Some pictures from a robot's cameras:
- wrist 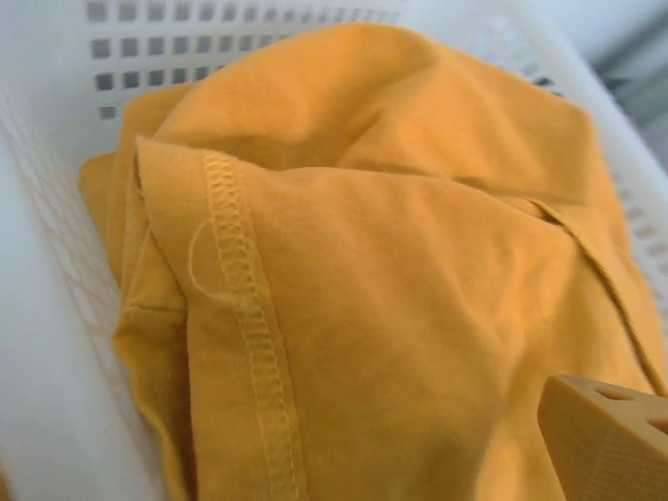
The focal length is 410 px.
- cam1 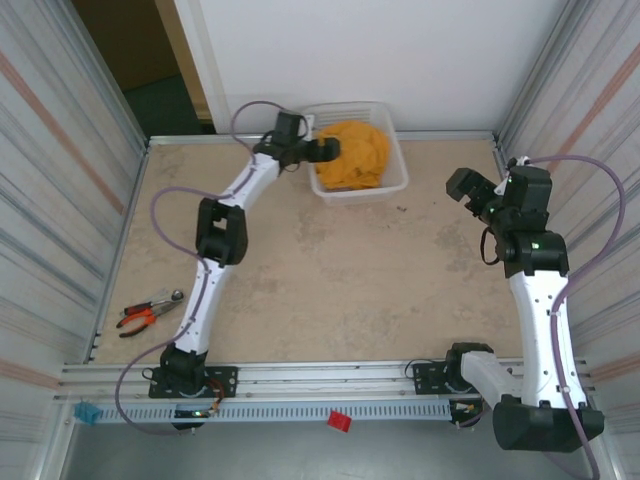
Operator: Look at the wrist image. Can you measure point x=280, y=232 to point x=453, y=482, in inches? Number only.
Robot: 2.9
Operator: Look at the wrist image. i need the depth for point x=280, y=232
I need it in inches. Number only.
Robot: 4.0
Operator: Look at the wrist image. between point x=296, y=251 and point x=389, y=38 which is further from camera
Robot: point x=389, y=38
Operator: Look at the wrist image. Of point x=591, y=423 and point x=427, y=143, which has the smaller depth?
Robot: point x=591, y=423
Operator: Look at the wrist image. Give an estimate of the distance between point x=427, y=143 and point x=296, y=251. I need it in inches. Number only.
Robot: 3.0
